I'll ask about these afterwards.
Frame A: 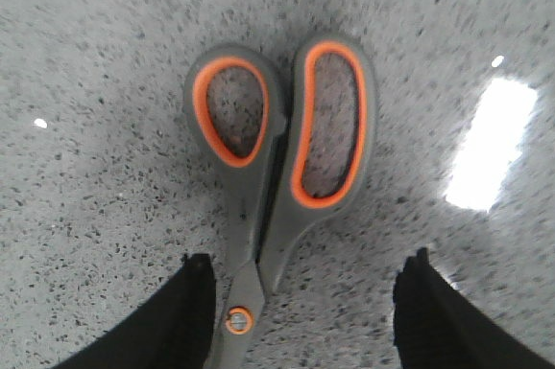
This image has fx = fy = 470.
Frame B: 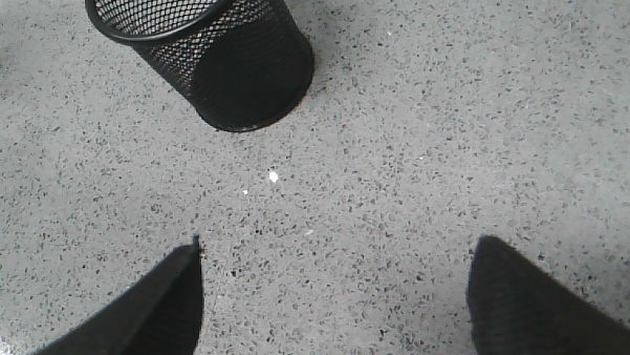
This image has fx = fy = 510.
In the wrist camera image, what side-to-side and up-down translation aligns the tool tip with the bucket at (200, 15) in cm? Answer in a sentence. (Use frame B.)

The gripper is lined up with the bucket at (200, 15) once it moves 5.9 centimeters left and 4.3 centimeters up.

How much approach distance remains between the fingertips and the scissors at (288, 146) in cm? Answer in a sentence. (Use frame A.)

Ignoring sideways offset, the scissors at (288, 146) are ahead of the fingertips along the tool axis by 7.8 centimeters.

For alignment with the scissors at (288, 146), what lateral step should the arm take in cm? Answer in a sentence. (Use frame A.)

The arm's lateral step to align the jaws with the scissors at (288, 146) is 0.6 centimeters left.

